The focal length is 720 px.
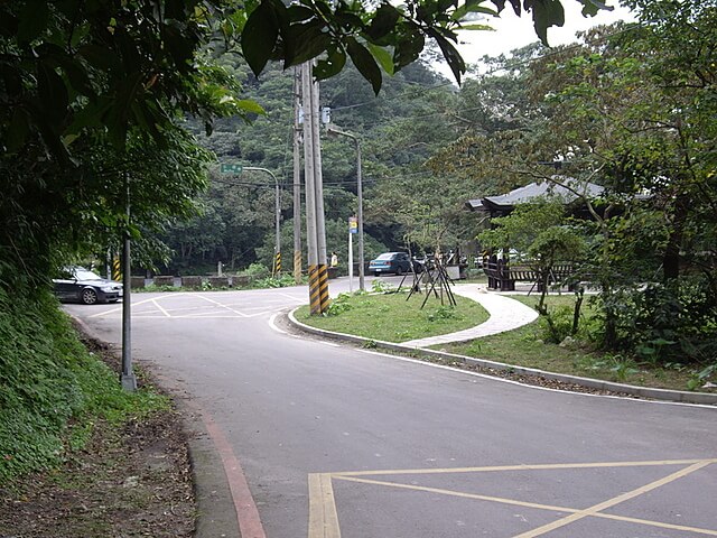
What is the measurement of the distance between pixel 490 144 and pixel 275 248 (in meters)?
30.9

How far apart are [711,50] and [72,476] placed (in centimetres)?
1008

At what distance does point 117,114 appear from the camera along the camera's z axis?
261cm

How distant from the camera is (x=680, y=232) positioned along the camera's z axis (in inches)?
494

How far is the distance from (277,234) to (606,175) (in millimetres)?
30109

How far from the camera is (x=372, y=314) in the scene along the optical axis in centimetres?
2103

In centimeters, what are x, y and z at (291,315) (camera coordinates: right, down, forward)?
(-211, 147, 2291)

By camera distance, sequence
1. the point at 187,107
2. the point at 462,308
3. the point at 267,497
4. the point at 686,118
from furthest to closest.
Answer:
the point at 462,308 > the point at 686,118 > the point at 267,497 > the point at 187,107

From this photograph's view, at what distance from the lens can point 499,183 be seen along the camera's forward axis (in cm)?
1642

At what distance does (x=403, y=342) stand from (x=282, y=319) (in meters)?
7.15

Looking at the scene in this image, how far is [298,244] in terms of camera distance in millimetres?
40500

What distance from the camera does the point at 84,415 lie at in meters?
7.89

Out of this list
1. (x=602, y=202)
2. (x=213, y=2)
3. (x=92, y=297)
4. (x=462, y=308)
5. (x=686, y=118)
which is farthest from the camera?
(x=92, y=297)

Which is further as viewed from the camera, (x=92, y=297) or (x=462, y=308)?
(x=92, y=297)

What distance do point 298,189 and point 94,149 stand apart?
3332 centimetres

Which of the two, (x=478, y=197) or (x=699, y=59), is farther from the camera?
(x=478, y=197)

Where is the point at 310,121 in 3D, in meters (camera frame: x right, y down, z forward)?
(-1.48, -4.57, 22.45)

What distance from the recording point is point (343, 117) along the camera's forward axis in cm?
4984

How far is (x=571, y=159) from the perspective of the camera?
16.2 m

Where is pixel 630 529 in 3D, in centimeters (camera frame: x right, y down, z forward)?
(190, 182, 507)

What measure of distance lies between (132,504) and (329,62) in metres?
4.25

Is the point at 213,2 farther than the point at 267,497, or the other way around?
the point at 267,497

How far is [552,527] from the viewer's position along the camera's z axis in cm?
512
